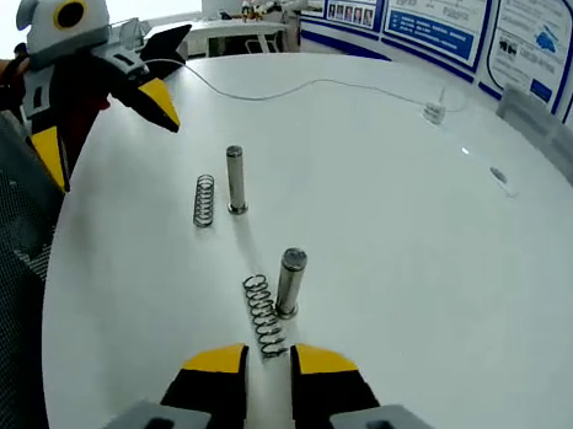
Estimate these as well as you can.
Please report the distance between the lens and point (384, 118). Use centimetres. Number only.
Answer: 38.6
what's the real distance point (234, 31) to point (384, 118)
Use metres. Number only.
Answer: 1.960
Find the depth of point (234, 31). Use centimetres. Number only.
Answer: 170.0
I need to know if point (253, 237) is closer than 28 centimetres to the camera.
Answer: yes
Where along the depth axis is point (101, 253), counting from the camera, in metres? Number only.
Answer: 0.167
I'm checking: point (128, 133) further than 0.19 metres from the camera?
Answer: yes
